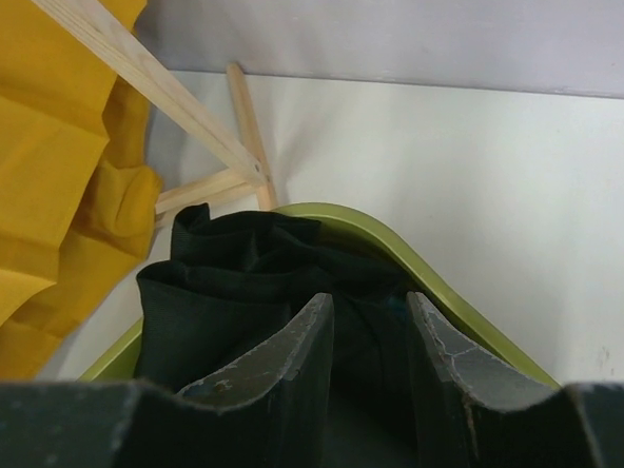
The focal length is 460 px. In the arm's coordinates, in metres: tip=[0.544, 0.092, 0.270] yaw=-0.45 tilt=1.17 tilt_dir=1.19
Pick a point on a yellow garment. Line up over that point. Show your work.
Yellow garment: at (32, 255)
Going straight down, the gripper lands at: (419, 349)
Offset right in the picture ≈ -0.245 m
Offset up in the picture ≈ 0.054 m
Picture right, in the arm's axes = (cos(yaw), sin(yaw)) = (cos(-0.45), sin(-0.45)) = (0.900, -0.435)
Picture up, in the arm's axes = (-sin(yaw), cos(yaw)) = (0.435, 0.900)
Move = offset right * picture right + offset up * picture up = -0.245 * (0.900, -0.435) + 0.054 * (0.435, 0.900) = (-0.197, 0.155) m
Goal = tip + move = (0.544, 0.092) + (-0.197, 0.155) = (0.347, 0.247) m
Distance to move = sqrt((-0.197)^2 + 0.155^2) = 0.251 m
Lined up before moving (within 0.02 m)? 0.251 >= 0.02, so no
